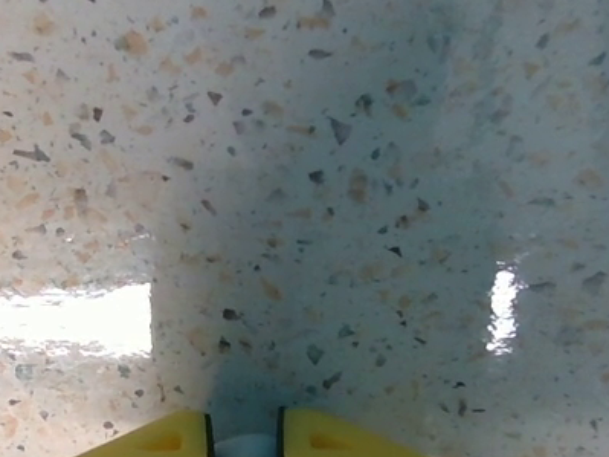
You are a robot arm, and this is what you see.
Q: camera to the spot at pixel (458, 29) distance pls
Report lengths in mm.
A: It's about 76 mm away.
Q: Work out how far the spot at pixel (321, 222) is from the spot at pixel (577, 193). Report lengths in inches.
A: Around 1.3 in, point to point.
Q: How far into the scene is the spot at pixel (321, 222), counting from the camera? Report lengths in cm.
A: Maybe 8.5 cm.
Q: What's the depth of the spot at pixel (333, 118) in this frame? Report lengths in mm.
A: It's 80 mm away.
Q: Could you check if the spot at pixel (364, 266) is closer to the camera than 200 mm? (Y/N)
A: Y
